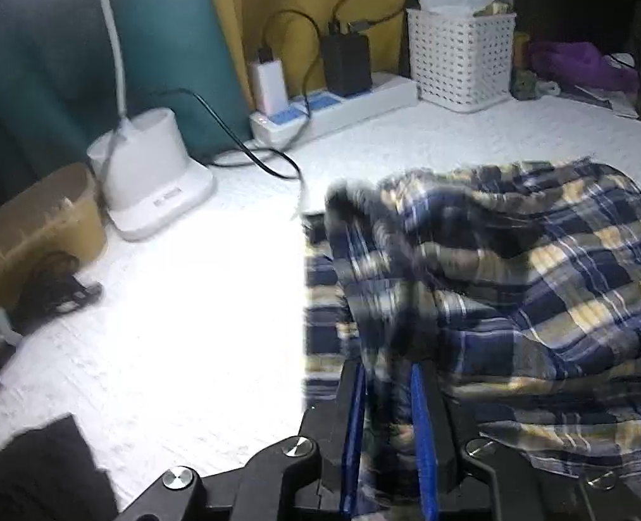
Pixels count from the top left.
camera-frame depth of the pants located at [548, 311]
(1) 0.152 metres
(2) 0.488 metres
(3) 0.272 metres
1
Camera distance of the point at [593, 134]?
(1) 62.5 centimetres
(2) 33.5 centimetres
2
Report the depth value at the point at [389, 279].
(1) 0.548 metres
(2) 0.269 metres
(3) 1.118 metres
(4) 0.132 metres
4
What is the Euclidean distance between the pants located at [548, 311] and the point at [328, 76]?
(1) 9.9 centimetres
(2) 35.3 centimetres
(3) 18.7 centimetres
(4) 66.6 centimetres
2
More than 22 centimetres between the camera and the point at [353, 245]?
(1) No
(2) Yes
1
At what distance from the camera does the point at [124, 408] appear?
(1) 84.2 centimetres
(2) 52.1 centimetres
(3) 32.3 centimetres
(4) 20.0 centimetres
4
